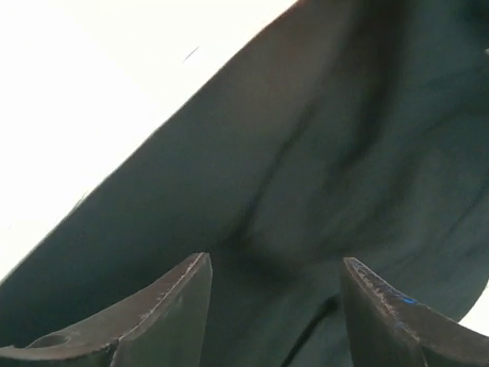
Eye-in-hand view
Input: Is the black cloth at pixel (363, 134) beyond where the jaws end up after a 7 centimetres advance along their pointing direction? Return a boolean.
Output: True
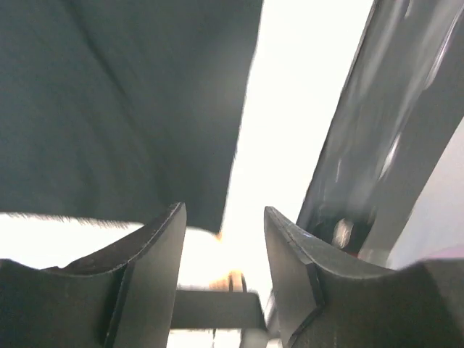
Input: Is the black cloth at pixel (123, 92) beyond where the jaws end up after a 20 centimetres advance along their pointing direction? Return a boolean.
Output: False
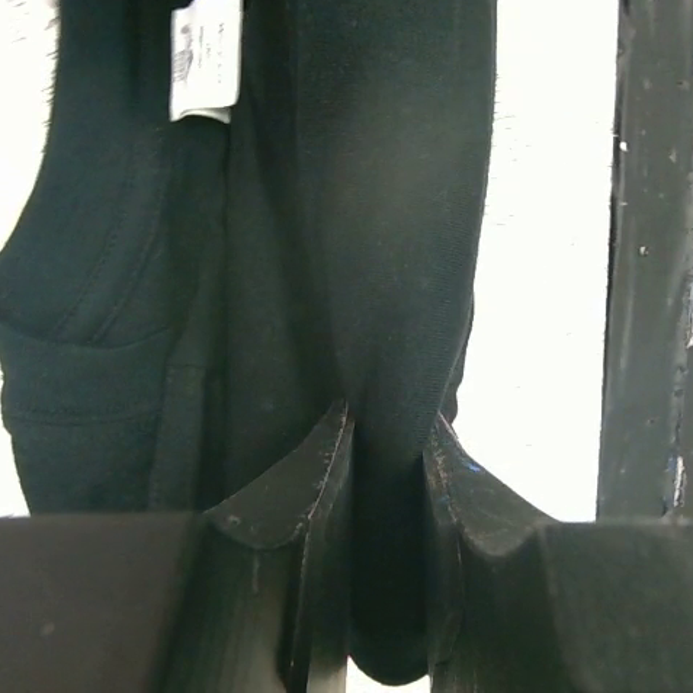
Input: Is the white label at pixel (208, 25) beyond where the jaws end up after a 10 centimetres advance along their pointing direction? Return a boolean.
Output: False
